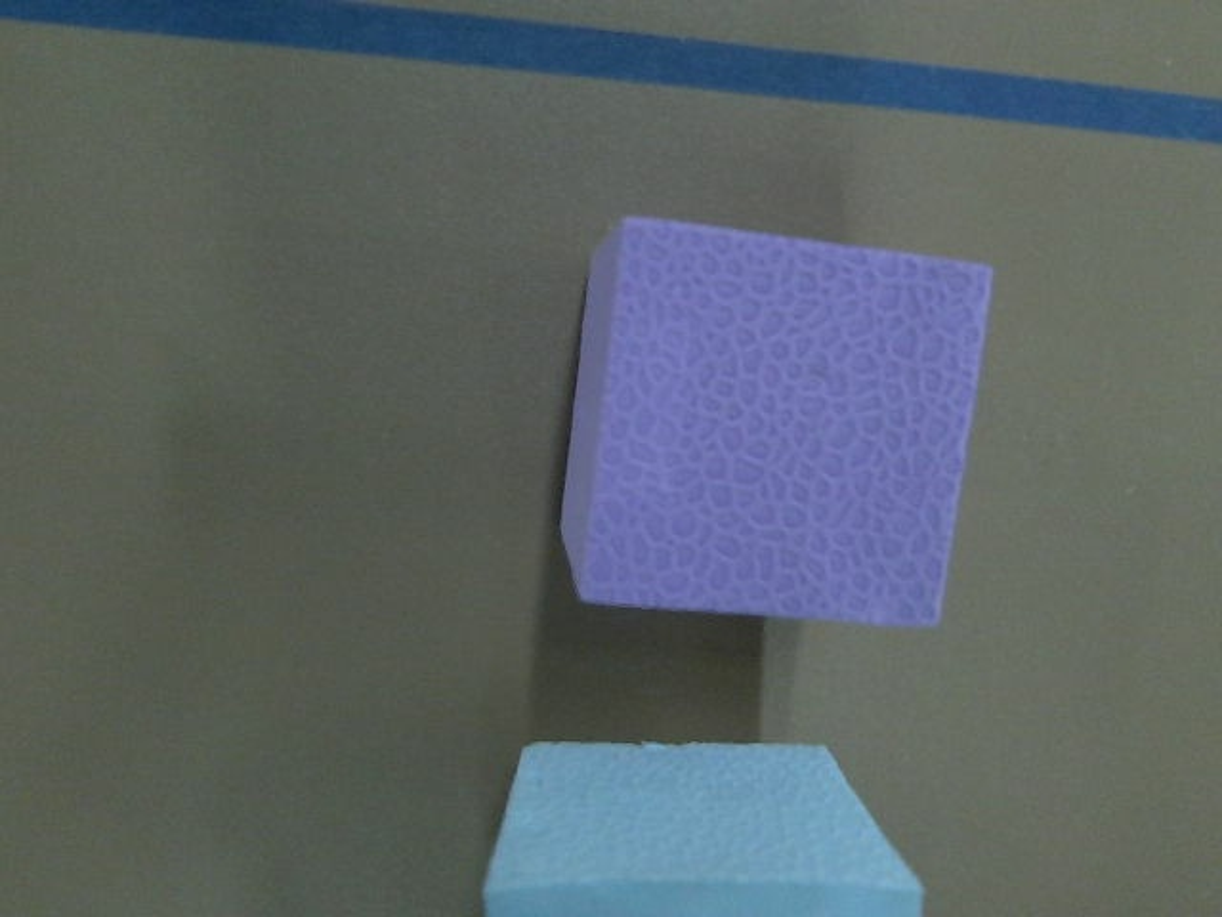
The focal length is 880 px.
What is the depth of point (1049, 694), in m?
0.219
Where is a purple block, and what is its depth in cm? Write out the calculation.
Pixel: (783, 423)
Edges: (751, 613), (794, 239)
Apparent size = sqrt((794 - 751)^2 + (613 - 239)^2) = 376 px
Real size: about 5.9 cm
Depth = focal length * real size / apparent size = 880 * 5.9 / 376 = 13.8 cm
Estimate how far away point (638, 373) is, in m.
0.136
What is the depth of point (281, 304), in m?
0.186
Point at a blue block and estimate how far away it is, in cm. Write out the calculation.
Pixel: (697, 831)
Edges: (499, 830), (881, 830)
Apparent size = 881 - 499 = 382 px
Real size: about 5.7 cm
Depth = focal length * real size / apparent size = 880 * 5.7 / 382 = 13.1 cm
